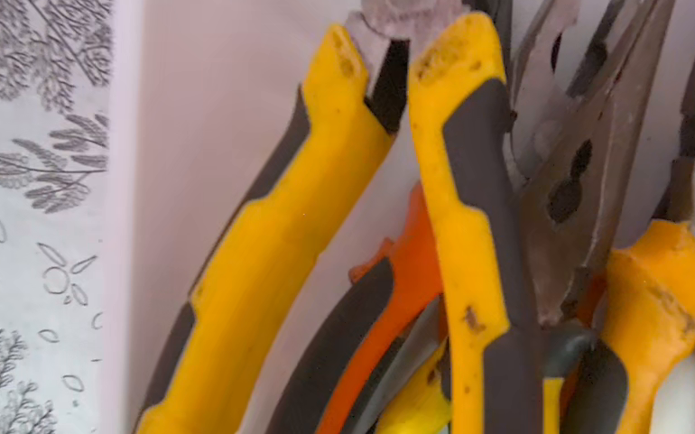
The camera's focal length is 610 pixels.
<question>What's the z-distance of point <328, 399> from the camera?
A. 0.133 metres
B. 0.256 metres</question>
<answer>A</answer>
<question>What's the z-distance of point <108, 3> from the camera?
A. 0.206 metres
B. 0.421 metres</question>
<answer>A</answer>
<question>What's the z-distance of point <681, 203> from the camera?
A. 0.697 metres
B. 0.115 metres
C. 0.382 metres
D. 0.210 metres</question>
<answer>B</answer>
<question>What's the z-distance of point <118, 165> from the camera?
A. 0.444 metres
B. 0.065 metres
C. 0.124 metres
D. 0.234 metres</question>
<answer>C</answer>
